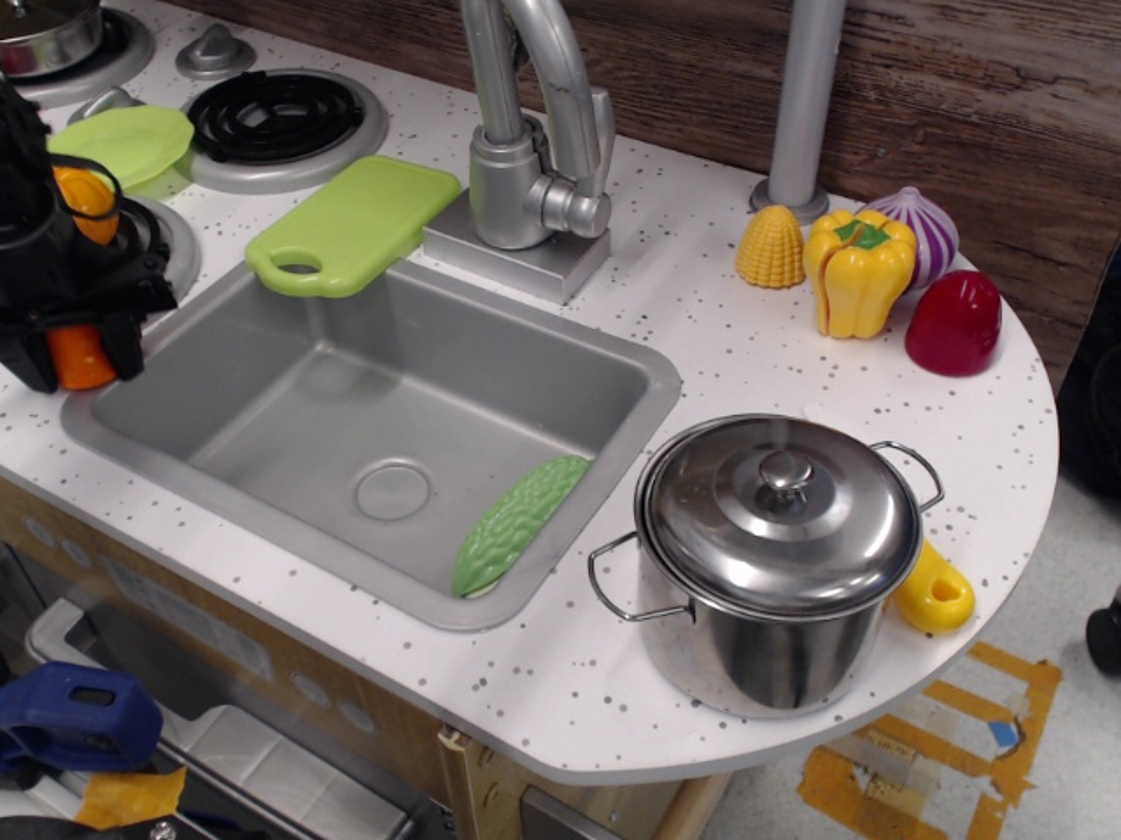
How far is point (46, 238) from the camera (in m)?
0.43
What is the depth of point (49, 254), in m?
0.44
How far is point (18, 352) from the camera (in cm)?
48.6
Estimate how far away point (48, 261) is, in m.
0.45
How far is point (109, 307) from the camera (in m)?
0.48
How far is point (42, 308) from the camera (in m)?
0.47
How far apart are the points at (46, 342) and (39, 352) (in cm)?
1.6
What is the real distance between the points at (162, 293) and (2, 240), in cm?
7.8
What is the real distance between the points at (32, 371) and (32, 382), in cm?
0.9
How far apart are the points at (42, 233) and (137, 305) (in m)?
0.07
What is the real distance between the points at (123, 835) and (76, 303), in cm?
32.9
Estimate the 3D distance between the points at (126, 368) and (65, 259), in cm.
7.3
